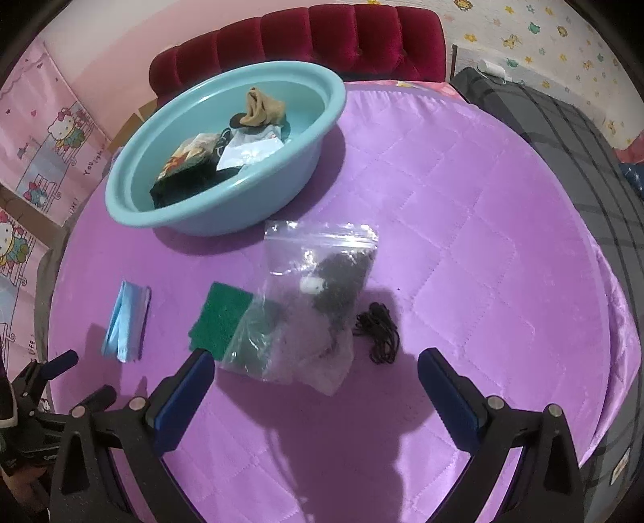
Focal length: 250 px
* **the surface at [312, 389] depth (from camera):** 0.179 m.
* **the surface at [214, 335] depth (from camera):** 0.197 m.
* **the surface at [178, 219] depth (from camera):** 0.142 m.
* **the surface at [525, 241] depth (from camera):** 0.186 m.
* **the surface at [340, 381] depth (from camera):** 0.176 m.
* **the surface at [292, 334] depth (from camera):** 0.197 m.
